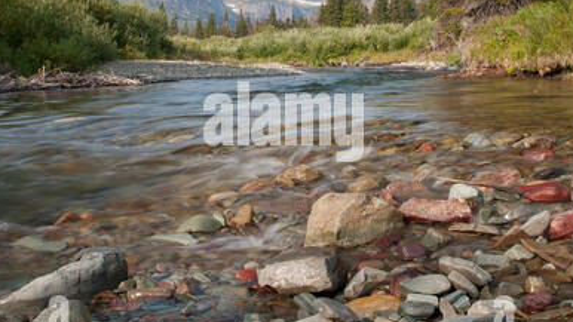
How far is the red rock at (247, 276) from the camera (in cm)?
189.6
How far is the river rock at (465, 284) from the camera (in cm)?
162.7
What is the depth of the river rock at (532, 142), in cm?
357.2
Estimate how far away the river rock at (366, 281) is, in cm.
172.9
